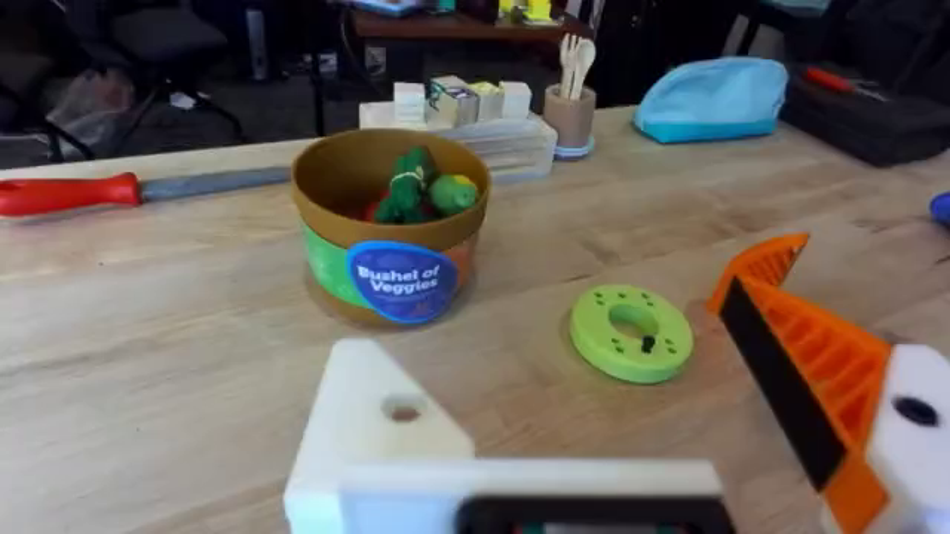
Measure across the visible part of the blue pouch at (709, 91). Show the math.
Real size ~ 9.9 cm
Opposite edges: (708, 60), (713, 139)
Size in the image = sqrt((713 - 708)**2 + (139 - 60)**2) = 79 px
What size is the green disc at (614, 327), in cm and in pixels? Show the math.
Real size ~ 8.6 cm
Opposite edges: (572, 312), (689, 355)
Size in the image = sqrt((689 - 572)**2 + (355 - 312)**2) = 125 px
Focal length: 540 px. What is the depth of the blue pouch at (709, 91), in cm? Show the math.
Depth = focal length * real size / size in the image = 540 * 9.9 / 79 = 67.7 cm
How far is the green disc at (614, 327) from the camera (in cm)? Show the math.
Depth = focal length * real size / size in the image = 540 * 8.6 / 125 = 37.2 cm
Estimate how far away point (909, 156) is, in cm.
73.2
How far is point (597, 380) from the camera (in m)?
0.375
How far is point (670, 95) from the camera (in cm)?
68.6
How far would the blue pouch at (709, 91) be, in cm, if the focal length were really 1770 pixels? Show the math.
Depth = focal length * real size / size in the image = 1770 * 9.9 / 79 = 221.8 cm
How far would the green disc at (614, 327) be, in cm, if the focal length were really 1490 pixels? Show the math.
Depth = focal length * real size / size in the image = 1490 * 8.6 / 125 = 102.5 cm
